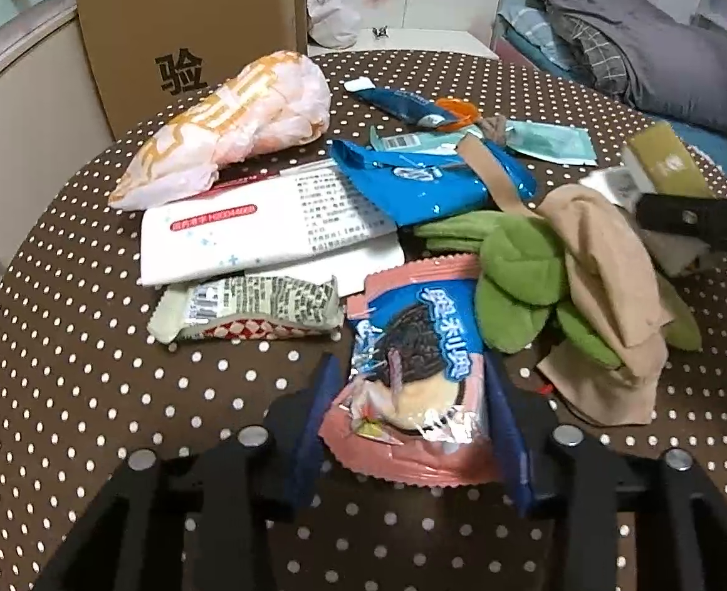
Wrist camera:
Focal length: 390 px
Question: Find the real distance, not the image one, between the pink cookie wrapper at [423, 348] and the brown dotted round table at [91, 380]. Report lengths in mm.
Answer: 130 mm

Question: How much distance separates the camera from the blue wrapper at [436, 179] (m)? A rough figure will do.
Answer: 0.16 m

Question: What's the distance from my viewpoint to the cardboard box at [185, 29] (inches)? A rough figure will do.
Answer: 21 in

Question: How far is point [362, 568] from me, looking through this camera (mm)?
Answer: 93 mm

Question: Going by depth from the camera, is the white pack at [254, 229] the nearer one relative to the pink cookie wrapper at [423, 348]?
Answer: nope

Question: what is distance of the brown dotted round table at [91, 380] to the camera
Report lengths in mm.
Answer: 124 mm

